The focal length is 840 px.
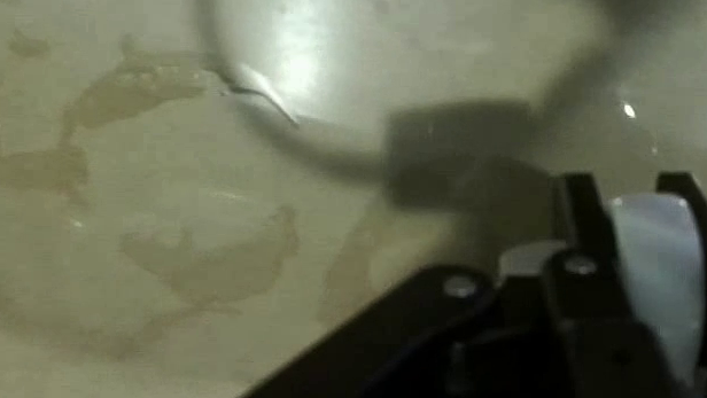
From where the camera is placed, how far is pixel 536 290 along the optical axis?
12.7cm

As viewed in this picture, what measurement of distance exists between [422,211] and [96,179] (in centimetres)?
9.0

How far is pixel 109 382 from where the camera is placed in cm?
27.6

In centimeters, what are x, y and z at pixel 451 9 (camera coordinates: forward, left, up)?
(21.2, -2.5, 4.8)

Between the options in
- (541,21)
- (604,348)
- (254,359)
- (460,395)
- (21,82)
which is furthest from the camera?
(254,359)

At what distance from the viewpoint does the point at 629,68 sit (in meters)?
0.213

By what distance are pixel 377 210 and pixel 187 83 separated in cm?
6.1

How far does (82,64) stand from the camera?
0.229 m

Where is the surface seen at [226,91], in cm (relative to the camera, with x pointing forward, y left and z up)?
(22.9, 3.3, 2.9)

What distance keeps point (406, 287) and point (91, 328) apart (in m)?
0.169

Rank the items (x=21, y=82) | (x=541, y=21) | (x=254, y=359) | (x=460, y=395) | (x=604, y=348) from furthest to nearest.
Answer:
(x=254, y=359), (x=21, y=82), (x=541, y=21), (x=460, y=395), (x=604, y=348)

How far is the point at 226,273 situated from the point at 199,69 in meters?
0.062

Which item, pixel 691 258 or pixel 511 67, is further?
pixel 511 67

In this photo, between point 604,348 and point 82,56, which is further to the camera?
point 82,56

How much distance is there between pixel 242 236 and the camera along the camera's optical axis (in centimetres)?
24.8

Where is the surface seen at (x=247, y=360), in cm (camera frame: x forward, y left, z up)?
(26.8, 3.1, -4.9)

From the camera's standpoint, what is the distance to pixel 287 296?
256 millimetres

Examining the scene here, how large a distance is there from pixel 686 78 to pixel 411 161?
0.255ft

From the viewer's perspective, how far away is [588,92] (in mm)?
218

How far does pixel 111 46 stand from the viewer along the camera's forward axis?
0.742 ft

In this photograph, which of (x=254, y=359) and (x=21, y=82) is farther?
(x=254, y=359)

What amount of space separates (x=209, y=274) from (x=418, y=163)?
71 mm

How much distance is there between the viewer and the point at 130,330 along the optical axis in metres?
0.267
